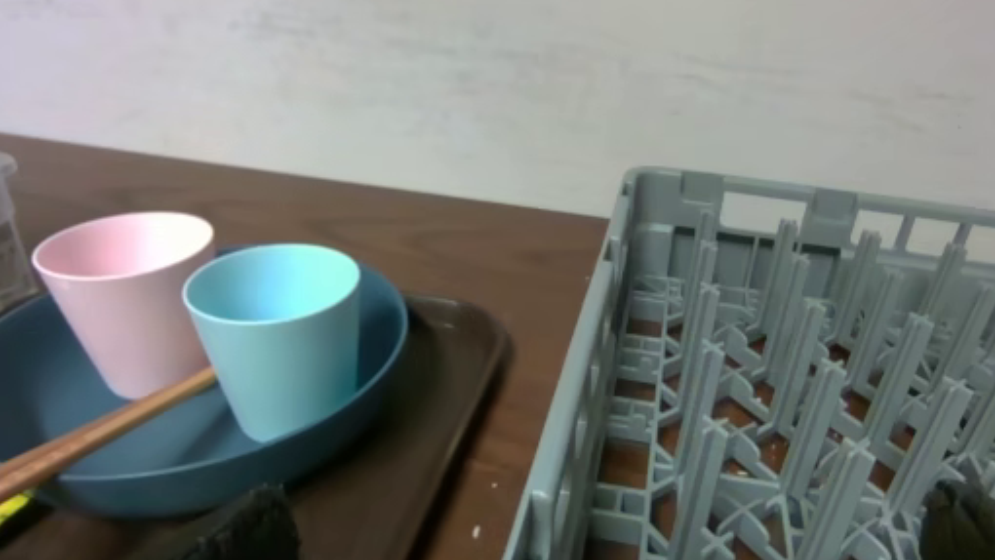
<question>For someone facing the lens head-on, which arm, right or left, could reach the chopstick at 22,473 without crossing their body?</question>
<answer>Right.</answer>
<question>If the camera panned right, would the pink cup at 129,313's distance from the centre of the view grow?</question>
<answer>Yes.</answer>
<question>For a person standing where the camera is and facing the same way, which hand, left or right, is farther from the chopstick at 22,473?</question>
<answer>Right.</answer>
